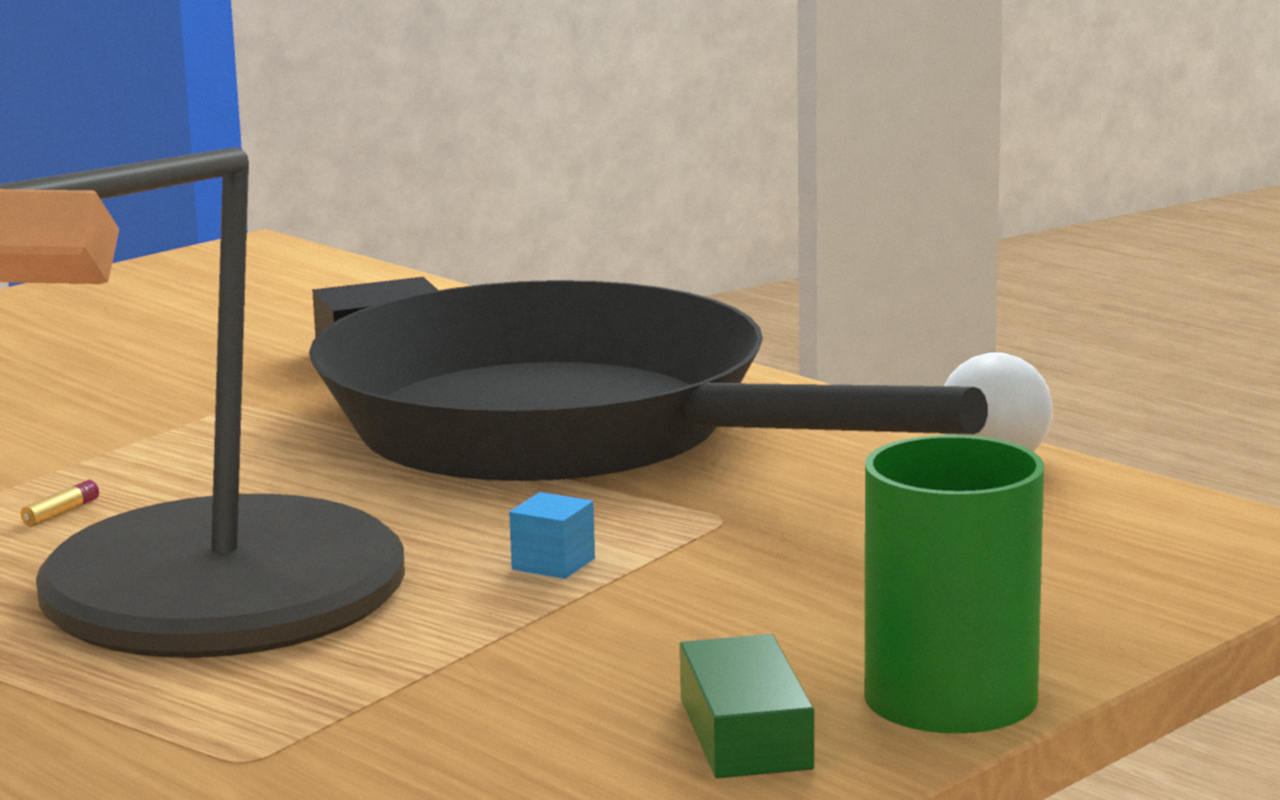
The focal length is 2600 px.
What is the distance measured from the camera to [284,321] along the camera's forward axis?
158.9 centimetres

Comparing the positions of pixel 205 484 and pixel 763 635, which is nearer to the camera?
pixel 763 635

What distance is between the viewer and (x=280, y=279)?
168.3cm

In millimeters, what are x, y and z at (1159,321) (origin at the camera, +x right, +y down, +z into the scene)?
(900, -136, 4507)

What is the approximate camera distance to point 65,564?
45.54 inches

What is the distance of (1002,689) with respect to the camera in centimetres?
101.2

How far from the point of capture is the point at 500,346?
58.19 inches

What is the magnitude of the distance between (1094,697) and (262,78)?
327.9 cm

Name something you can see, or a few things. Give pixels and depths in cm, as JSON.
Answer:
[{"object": "battery", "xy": [59, 503], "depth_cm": 126.3}, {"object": "mug", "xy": [953, 582], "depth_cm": 99.4}]

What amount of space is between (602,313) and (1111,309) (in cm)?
322.2

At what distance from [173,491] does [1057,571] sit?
0.441 m

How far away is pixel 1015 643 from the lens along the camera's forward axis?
3.312 ft

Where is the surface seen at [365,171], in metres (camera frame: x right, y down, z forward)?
(-0.454, -0.378, 4.301)

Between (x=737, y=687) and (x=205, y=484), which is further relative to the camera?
(x=205, y=484)

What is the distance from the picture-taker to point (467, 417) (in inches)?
50.06

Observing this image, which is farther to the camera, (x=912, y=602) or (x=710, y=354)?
(x=710, y=354)

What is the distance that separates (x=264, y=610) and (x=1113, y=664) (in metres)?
0.356

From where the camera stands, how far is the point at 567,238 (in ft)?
14.905
